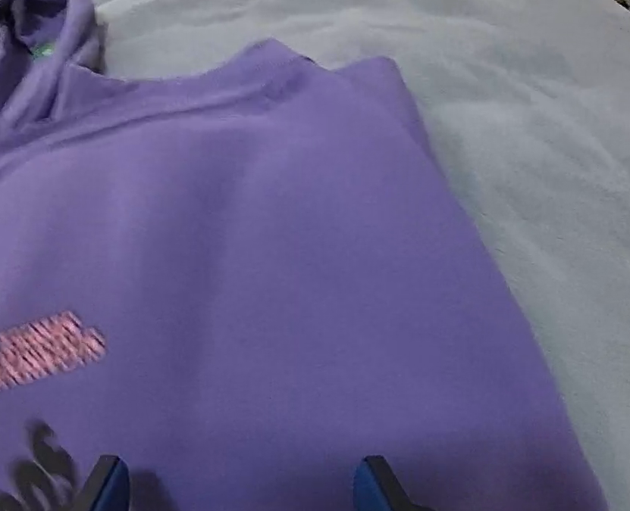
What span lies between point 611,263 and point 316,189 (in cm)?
12.2

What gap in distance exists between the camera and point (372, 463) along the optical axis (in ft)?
0.333

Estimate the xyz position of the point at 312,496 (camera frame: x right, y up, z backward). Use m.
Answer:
(0.001, -0.063, -0.111)

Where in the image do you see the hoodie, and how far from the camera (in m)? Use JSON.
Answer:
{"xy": [240, 247], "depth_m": 0.160}

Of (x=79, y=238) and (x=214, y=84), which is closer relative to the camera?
(x=79, y=238)

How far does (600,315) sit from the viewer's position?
0.148 metres

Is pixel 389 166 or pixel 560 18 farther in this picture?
pixel 560 18

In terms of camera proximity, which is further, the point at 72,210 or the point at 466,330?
the point at 72,210

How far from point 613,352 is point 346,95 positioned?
15.8cm

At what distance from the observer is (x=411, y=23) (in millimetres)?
292

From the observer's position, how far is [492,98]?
0.760 ft

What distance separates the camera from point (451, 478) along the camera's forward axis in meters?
0.108

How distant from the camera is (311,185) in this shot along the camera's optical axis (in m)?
0.177

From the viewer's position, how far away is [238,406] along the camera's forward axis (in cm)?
12.6

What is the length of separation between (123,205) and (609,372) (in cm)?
19.0

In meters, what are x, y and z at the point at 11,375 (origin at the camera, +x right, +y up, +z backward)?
(-0.103, -0.038, -0.130)

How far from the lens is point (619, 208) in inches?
6.96
